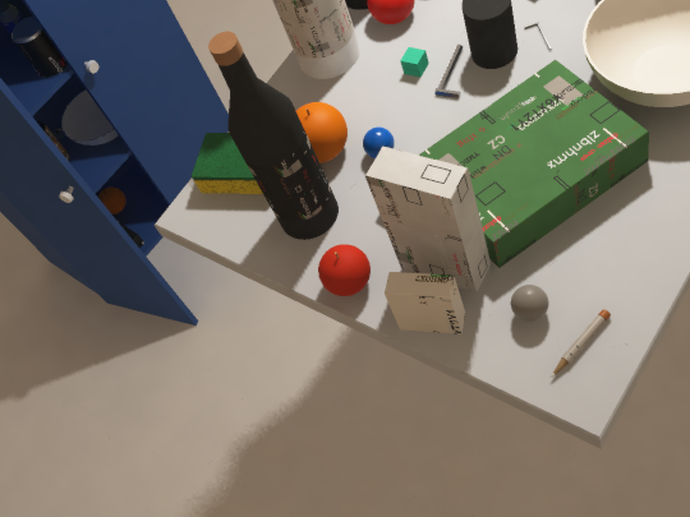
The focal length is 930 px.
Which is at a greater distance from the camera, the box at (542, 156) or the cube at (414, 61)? The cube, I'd say.
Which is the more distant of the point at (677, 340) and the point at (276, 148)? Farther: the point at (677, 340)
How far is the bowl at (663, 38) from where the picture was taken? About 115.5cm.
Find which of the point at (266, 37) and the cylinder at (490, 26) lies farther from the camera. My answer is the point at (266, 37).
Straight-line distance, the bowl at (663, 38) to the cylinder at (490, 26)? The distance is about 21.5cm.
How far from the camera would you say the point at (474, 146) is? Somewhere near 108.0cm.
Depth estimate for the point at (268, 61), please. Roughly 264.5cm from the viewpoint.
